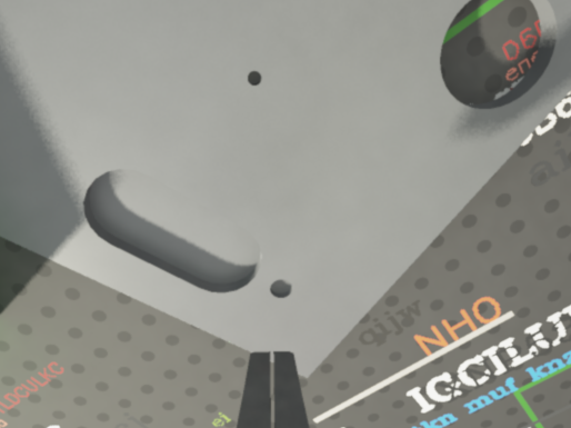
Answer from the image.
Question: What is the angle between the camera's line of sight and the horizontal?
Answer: 64 degrees

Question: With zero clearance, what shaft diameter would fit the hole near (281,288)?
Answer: 1 centimetre

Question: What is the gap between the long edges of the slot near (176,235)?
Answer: 3 centimetres

